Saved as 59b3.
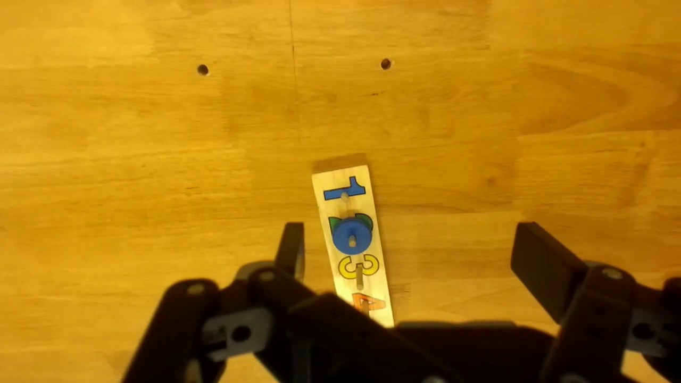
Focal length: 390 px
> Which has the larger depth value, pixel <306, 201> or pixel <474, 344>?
pixel <306, 201>
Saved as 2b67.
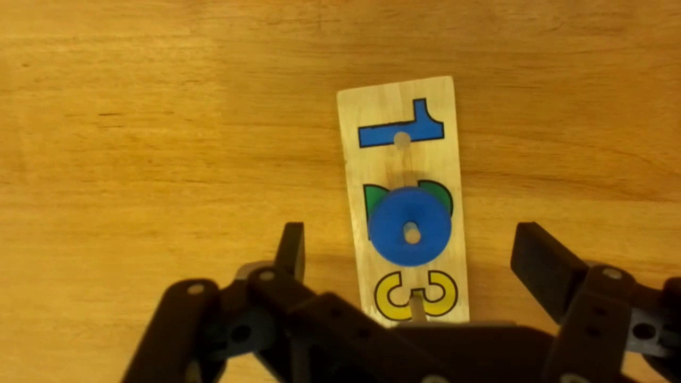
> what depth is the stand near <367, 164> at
19.6 centimeters
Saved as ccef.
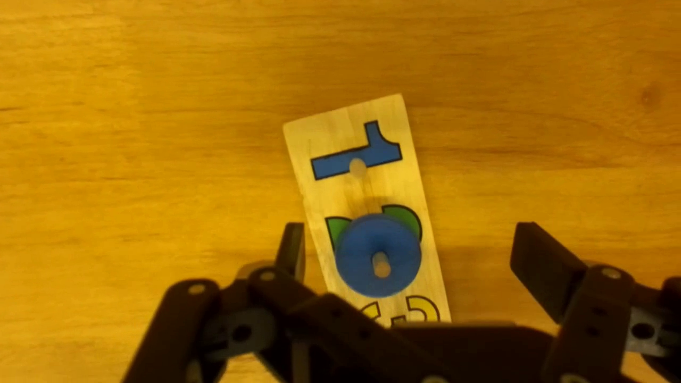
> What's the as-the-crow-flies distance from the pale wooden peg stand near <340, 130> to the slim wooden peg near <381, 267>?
6.4 centimeters
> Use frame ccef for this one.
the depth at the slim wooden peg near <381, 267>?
17.3 centimeters
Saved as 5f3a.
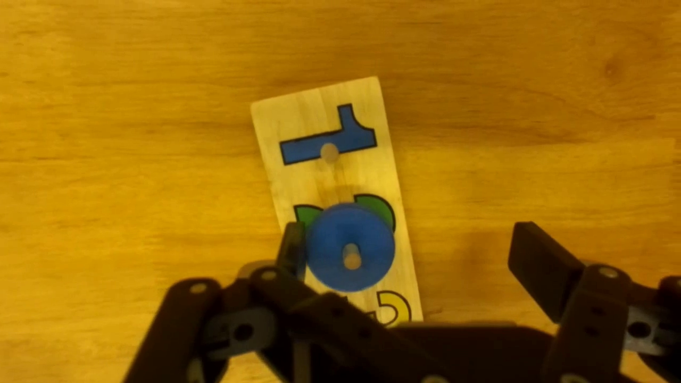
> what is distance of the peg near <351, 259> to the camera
15.1 centimeters
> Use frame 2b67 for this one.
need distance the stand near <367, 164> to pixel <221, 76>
8.6 centimeters
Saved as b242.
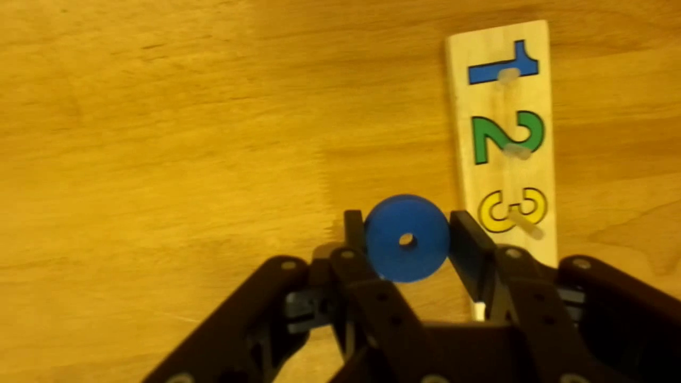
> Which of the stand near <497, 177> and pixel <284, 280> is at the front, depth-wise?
pixel <284, 280>
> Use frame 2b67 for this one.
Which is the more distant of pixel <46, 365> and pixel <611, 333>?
pixel <46, 365>
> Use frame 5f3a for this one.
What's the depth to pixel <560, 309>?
12.9 centimeters
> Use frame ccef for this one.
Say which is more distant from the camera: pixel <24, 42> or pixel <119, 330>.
pixel <119, 330>
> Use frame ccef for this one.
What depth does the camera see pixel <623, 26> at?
17.2 centimeters
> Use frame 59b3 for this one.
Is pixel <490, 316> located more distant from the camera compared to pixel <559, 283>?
yes
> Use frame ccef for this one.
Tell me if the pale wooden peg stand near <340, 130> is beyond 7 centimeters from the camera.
yes
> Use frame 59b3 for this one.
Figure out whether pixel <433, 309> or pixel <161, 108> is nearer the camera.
pixel <161, 108>
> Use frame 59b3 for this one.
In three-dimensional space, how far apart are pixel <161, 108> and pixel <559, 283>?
34.5 centimeters
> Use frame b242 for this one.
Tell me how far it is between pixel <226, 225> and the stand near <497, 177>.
16.8 centimeters
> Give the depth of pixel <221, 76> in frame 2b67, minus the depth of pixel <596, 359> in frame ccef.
12.1 centimeters
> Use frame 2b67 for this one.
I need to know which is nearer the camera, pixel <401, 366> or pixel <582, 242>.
pixel <401, 366>
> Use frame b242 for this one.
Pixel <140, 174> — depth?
23.7 centimeters
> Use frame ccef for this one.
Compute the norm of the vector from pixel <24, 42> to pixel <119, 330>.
14.3 centimeters
